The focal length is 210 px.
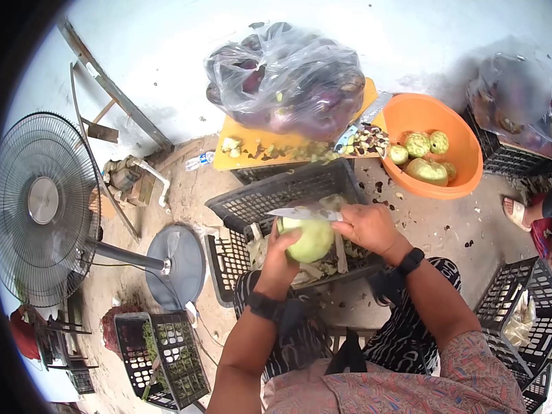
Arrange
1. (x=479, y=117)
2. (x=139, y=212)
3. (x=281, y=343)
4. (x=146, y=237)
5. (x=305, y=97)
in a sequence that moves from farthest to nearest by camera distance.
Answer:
(x=139, y=212), (x=146, y=237), (x=479, y=117), (x=305, y=97), (x=281, y=343)

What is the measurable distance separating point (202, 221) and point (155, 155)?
759 mm

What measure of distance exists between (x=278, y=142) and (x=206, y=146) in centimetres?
69.5

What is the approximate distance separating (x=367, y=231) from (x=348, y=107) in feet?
1.407

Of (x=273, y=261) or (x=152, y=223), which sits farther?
(x=152, y=223)

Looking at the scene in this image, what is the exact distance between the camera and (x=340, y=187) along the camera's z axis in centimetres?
74.9

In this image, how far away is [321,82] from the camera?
0.440 metres

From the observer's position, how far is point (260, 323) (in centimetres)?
31.3

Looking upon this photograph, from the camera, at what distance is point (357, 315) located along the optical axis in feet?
2.148

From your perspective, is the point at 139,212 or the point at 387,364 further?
the point at 139,212

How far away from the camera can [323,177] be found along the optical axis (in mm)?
672

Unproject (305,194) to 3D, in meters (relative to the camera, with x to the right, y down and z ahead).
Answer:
(0.102, -0.046, 0.749)

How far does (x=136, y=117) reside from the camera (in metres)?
0.934

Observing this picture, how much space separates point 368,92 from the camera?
2.115 ft

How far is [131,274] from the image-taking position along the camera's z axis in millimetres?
1008

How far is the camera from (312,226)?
1.067ft

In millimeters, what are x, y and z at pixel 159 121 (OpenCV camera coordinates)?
(-719, -504, 1057)

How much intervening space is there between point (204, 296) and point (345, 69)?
989 millimetres

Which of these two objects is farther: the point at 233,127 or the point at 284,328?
the point at 233,127

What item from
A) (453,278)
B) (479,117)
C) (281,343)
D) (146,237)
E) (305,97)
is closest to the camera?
(453,278)

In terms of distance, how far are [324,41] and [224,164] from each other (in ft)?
1.625

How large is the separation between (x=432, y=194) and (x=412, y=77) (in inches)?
23.07

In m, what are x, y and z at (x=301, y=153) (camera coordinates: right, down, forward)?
(0.072, -0.162, 0.620)
